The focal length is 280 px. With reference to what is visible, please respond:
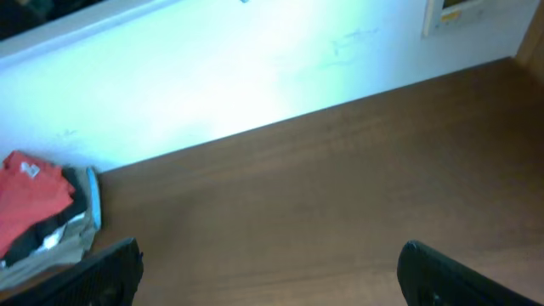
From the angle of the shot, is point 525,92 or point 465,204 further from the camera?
point 525,92

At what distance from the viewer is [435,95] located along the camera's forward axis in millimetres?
664

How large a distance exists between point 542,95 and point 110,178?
3.612 feet

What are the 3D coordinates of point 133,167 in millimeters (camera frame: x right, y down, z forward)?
(-403, 47, 812)

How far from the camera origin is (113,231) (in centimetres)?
69.7

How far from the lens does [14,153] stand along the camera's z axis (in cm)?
71.5

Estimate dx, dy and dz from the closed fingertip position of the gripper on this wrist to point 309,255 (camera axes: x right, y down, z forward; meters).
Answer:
(0.078, 0.165, 0.438)

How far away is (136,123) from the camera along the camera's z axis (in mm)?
711

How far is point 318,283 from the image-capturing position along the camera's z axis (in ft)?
1.643

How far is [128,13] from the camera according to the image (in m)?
0.503

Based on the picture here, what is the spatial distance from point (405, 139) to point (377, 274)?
0.301 metres

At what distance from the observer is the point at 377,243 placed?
511mm

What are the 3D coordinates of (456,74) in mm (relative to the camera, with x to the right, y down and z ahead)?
(468, -194, 683)

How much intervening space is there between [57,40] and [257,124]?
467 millimetres

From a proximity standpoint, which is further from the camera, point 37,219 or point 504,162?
point 37,219

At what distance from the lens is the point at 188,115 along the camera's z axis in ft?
2.329

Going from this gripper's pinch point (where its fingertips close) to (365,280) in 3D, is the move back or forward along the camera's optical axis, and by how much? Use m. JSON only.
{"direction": "forward", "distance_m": 0.387}

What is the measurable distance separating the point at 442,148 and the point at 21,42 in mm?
891

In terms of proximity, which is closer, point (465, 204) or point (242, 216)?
point (465, 204)

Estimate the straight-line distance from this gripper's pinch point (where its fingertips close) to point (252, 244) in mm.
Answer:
509

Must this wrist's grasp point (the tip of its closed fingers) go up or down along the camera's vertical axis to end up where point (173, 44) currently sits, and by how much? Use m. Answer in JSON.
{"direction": "up", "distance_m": 0.253}

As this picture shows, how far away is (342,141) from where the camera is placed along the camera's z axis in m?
0.662

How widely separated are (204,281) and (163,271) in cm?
10.4

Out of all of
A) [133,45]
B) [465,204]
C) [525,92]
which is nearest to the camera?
[465,204]

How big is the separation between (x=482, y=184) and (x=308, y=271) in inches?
14.56

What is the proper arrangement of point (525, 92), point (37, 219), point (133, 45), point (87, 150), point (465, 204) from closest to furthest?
point (465, 204), point (133, 45), point (525, 92), point (37, 219), point (87, 150)

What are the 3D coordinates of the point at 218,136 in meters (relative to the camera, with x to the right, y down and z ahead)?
(-0.147, -0.044, 0.787)
